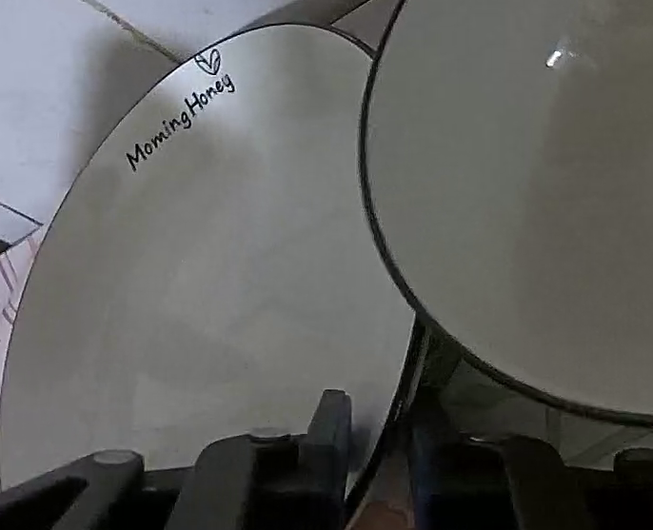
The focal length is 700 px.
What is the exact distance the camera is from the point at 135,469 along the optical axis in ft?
0.289

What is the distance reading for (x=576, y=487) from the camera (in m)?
0.077

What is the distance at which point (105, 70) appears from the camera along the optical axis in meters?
0.307

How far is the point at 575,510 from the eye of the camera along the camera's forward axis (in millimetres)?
71

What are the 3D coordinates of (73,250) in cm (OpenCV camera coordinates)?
(-9.3, -0.5, 24.7)

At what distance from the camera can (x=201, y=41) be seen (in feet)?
0.961

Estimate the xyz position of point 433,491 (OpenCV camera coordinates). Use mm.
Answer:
(14, 30, 90)

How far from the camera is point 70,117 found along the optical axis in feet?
1.090

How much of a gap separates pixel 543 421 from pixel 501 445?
5.7cm

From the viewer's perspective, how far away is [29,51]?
0.293m

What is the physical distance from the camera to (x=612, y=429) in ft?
0.441

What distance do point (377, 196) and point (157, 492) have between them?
76 millimetres

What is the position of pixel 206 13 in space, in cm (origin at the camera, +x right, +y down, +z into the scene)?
(-5.2, -10.5, 28.0)

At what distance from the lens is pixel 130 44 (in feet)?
0.960
